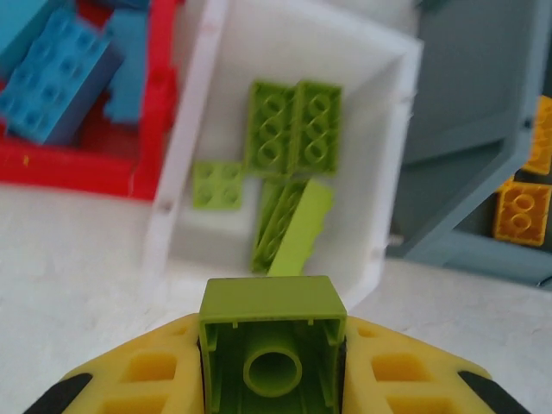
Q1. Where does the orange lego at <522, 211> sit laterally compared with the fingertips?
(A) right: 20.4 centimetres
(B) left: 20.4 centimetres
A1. (A) right: 20.4 centimetres

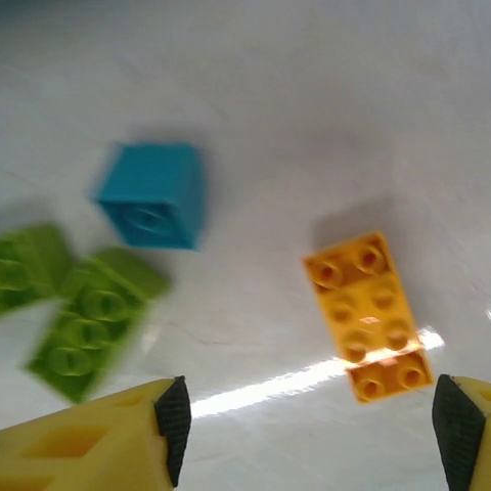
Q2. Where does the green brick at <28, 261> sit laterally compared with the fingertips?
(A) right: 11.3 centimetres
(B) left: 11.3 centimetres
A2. (B) left: 11.3 centimetres

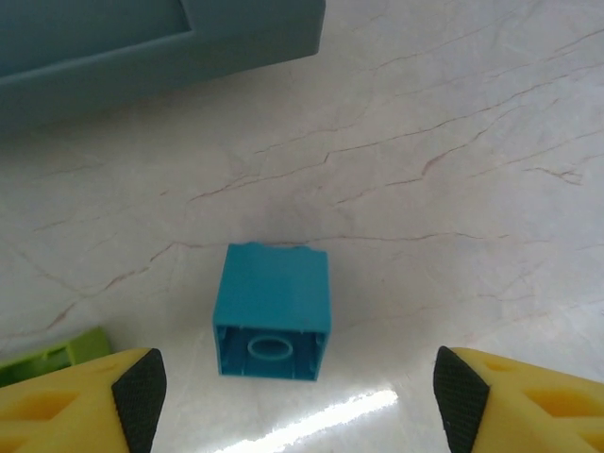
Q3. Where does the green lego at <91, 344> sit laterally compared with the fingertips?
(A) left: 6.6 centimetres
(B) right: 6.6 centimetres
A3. (A) left: 6.6 centimetres

